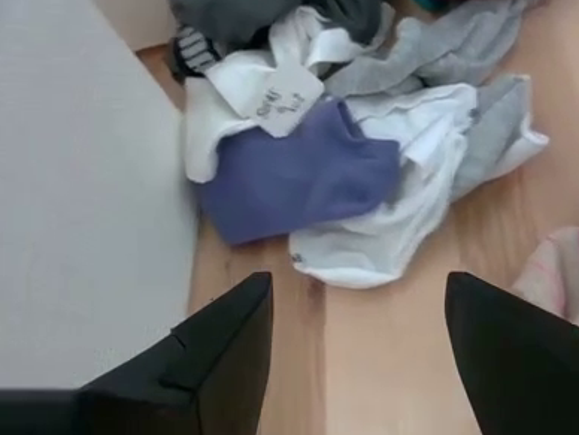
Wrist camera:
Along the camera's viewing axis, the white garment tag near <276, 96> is 33 cm out.
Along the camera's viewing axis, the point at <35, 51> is 25 cm out.
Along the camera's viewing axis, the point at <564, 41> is 32 cm out.
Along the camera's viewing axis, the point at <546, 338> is 7 cm out.
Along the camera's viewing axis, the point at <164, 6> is 46 cm out.
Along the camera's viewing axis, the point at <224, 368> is 7 cm out.
